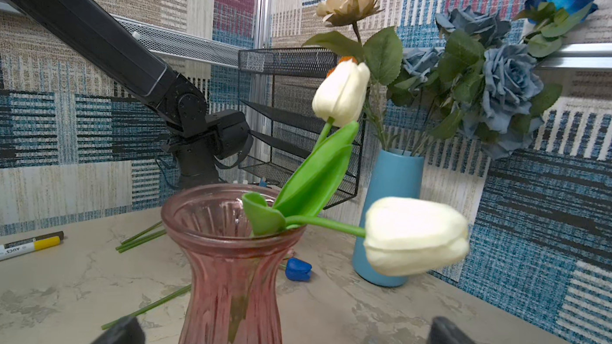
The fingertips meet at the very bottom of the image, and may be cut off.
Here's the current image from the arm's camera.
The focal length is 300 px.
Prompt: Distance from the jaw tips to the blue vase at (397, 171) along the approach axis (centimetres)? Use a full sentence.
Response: The approach-axis offset between the TCP and the blue vase at (397, 171) is 35.7 centimetres.

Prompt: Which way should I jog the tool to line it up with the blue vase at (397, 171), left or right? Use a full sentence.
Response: The lateral correction needed for the blue vase at (397, 171) is to the right.

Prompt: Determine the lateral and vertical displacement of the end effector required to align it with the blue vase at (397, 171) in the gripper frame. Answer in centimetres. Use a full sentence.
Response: The sideways and vertical offset from the gripper's axis to the blue vase at (397, 171) is 18.7 centimetres right and 12.9 centimetres down.

